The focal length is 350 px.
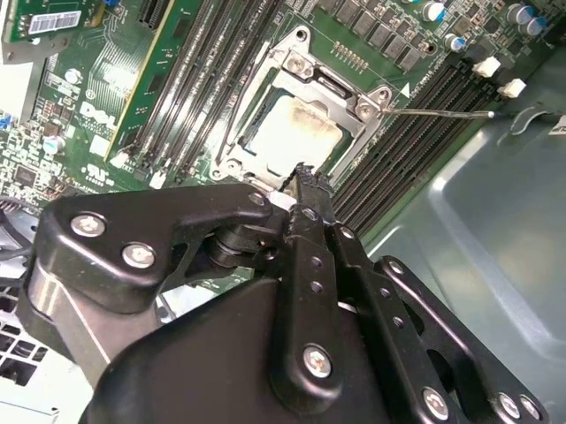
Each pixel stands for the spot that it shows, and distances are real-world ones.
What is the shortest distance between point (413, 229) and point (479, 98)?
8.4cm

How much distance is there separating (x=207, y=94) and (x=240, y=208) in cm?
10.9

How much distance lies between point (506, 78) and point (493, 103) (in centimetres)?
2.2

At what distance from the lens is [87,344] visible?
0.06m

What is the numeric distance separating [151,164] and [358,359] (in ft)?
0.56

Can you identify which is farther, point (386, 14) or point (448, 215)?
point (448, 215)

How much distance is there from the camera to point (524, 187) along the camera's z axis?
170 millimetres

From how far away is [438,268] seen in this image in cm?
19.1

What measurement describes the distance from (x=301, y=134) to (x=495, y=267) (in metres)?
0.12

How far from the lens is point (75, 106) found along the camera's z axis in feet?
0.65

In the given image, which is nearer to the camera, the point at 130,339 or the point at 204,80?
the point at 130,339

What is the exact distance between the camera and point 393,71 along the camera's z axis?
0.19 metres

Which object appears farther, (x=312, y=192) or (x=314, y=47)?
(x=314, y=47)

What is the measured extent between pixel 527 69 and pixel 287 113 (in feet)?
0.44

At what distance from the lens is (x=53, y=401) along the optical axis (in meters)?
0.22

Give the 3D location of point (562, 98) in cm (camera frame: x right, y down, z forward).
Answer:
(13.9, -5.5, 17.1)

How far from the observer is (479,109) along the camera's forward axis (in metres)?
0.20

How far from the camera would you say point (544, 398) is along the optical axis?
0.12 meters

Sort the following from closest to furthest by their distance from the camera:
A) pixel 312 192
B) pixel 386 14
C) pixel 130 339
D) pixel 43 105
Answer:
1. pixel 130 339
2. pixel 312 192
3. pixel 386 14
4. pixel 43 105

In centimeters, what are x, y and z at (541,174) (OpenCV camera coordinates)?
(12.4, -1.7, 16.6)

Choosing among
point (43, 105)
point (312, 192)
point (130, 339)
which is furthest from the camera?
point (43, 105)

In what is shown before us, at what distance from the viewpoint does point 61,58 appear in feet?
0.60

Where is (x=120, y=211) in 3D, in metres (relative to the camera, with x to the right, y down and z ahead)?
(-0.036, 0.000, 0.077)
